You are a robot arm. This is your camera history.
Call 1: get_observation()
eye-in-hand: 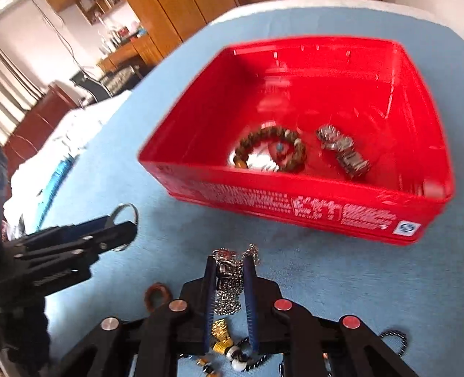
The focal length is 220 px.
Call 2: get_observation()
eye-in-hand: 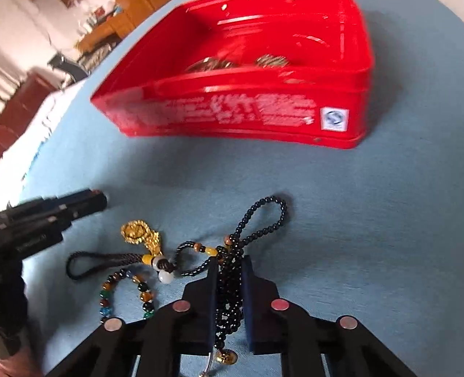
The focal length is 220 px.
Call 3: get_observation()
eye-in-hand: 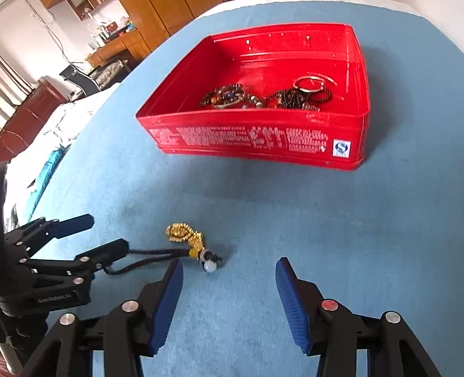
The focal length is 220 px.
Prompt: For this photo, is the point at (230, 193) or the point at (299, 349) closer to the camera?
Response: the point at (299, 349)

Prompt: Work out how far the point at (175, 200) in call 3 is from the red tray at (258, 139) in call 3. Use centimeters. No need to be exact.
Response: 11 centimeters

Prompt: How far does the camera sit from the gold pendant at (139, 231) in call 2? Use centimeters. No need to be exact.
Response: 17 centimeters

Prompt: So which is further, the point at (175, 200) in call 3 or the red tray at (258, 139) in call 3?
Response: the point at (175, 200) in call 3

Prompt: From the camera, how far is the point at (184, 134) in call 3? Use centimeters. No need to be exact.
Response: 23 centimeters

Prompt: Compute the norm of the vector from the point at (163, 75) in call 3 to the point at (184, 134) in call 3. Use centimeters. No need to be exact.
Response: 32 centimeters

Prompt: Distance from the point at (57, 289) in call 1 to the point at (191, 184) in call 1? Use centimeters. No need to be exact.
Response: 13 centimeters

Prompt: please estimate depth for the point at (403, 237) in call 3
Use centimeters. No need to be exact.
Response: 14 centimeters

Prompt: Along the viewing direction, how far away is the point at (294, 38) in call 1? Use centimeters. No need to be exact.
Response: 24 centimeters

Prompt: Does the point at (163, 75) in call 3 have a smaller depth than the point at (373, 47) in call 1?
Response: nope

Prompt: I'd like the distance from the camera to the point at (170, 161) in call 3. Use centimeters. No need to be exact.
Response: 27 centimeters

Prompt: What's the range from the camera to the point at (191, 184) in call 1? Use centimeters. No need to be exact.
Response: 19 centimeters

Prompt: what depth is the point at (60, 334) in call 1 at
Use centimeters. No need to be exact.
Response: 18 centimeters

